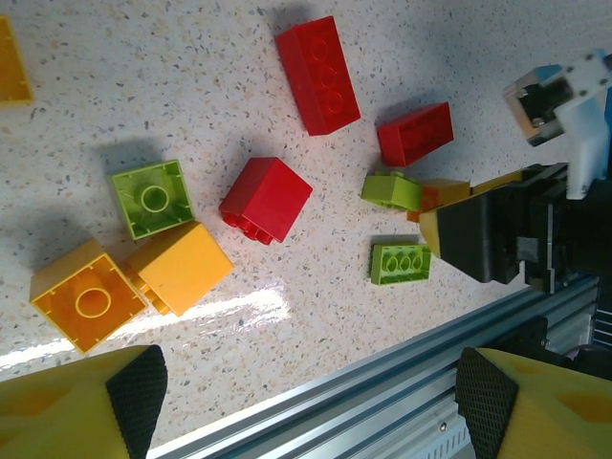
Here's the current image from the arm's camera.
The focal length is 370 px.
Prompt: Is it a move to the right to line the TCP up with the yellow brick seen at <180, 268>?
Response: No

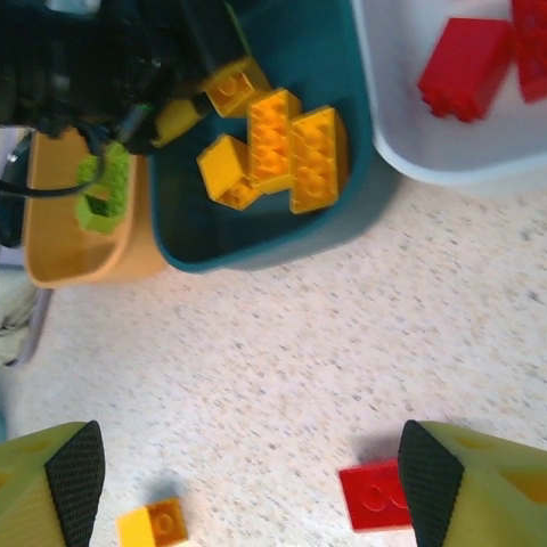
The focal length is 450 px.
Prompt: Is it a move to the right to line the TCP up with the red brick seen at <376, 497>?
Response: Yes

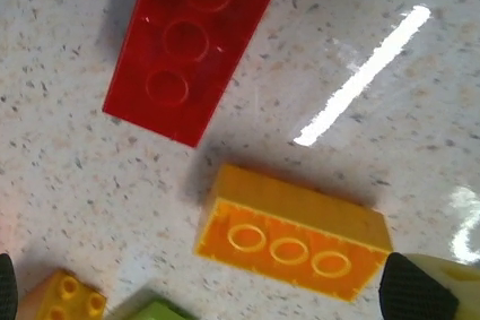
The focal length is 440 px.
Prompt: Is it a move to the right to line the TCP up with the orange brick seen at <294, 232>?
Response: Yes

